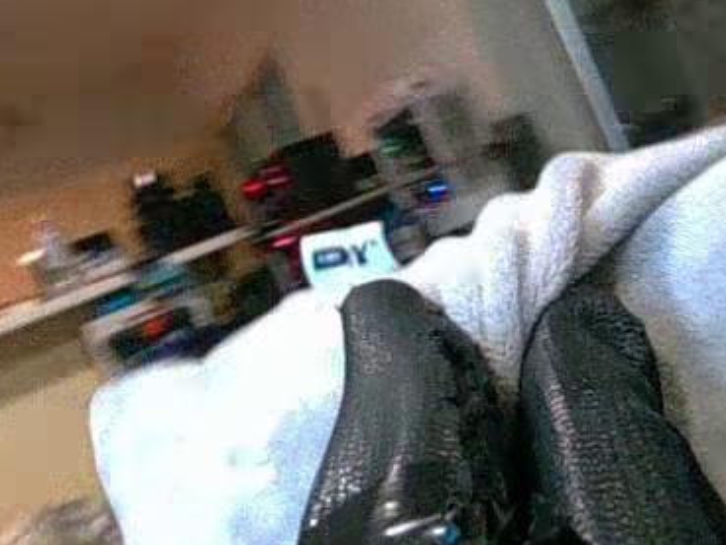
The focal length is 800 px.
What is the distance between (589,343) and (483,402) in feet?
0.041

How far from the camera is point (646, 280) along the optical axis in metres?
0.092

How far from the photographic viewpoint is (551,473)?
0.216 ft

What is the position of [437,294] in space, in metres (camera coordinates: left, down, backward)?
(-0.009, 0.003, -0.095)

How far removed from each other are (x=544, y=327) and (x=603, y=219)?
20 mm

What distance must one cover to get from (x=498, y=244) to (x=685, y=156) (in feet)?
0.081

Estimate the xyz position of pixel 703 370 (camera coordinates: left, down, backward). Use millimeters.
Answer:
(-37, 11, -85)

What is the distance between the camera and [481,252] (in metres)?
0.097

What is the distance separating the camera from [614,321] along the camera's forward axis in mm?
81

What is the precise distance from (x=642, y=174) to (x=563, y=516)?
48 mm

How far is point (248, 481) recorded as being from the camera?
0.112 m

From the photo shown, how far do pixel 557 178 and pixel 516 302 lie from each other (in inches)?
0.77

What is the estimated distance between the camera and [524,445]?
0.073 metres

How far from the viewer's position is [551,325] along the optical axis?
0.081m

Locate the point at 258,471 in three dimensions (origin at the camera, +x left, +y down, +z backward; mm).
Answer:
(14, 27, -111)

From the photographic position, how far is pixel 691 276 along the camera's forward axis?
0.087 m

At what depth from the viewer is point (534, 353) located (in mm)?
81
